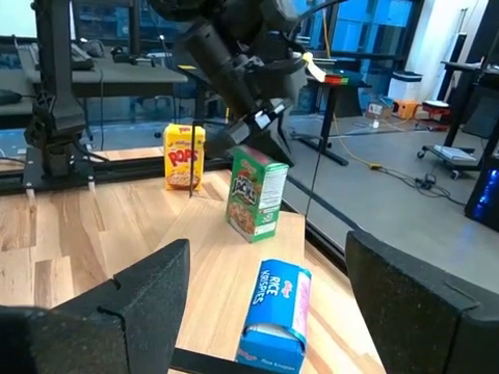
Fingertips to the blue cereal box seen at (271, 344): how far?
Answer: roughly 9.9 cm
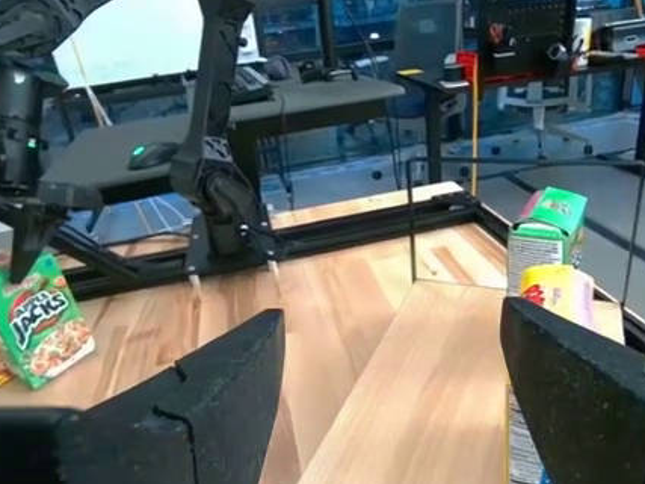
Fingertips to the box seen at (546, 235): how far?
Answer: roughly 25.8 cm
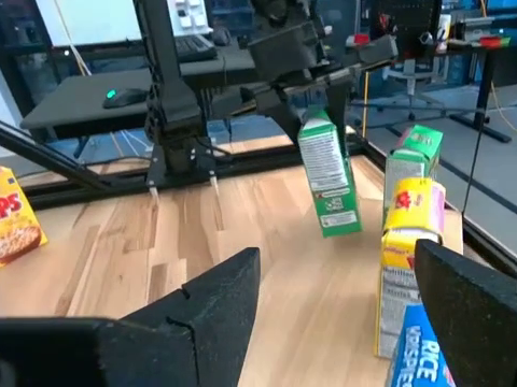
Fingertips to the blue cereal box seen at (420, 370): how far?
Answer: roughly 6.5 cm
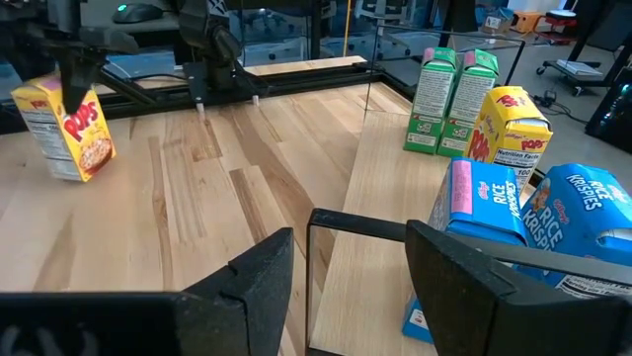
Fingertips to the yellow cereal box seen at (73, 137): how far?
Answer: roughly 44.8 cm
